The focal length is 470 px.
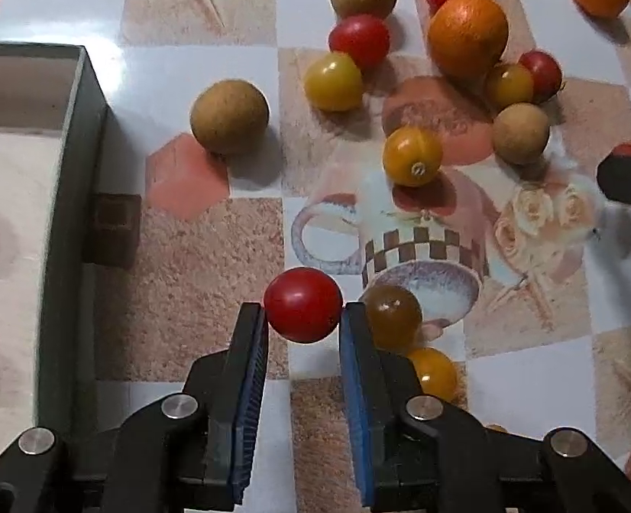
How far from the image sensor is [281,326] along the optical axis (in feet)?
0.391

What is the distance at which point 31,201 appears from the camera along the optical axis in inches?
5.72

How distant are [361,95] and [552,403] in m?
0.146

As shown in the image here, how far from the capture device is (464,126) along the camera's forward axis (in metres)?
0.185

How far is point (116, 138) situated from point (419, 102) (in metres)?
0.121

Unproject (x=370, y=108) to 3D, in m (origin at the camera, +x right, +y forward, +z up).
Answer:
(0.022, 0.178, 0.058)

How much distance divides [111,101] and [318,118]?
8.0 centimetres

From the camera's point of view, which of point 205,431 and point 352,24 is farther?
point 352,24

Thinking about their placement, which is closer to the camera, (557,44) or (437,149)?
(437,149)

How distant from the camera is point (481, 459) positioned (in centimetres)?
6.5

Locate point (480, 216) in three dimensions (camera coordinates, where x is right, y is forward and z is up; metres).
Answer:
(0.066, 0.179, 0.015)

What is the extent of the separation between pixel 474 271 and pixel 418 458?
0.114 metres

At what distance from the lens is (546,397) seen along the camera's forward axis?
0.171 meters

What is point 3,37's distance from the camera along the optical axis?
15.5 cm

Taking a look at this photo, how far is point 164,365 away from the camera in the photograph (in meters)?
0.149

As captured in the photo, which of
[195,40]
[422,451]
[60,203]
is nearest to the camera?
[422,451]

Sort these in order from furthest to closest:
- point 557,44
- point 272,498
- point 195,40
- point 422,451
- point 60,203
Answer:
point 557,44 > point 195,40 > point 272,498 > point 60,203 > point 422,451

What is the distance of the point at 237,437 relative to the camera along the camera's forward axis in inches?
2.91

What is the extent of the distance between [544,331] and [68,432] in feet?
0.592

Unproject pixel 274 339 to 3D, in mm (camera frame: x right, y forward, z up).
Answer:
(-14, 158, -28)

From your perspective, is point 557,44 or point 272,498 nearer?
point 272,498

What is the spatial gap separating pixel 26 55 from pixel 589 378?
253 millimetres

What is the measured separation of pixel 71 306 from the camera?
0.454 feet
